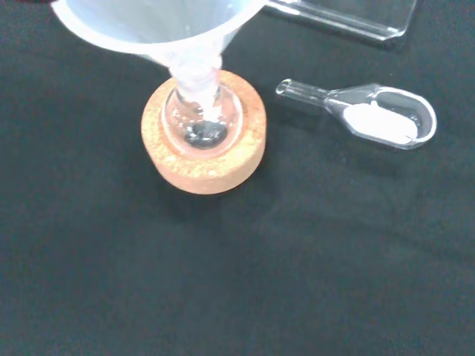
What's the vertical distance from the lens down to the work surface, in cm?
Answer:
28.0
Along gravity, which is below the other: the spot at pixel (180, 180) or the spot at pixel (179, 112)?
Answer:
spot at pixel (180, 180)
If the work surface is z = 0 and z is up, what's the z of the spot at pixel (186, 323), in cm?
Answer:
0.0
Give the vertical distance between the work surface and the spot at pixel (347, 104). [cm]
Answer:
1.6
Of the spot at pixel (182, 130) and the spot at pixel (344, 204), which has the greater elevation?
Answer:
spot at pixel (182, 130)
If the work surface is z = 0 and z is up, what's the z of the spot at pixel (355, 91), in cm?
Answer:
2.2
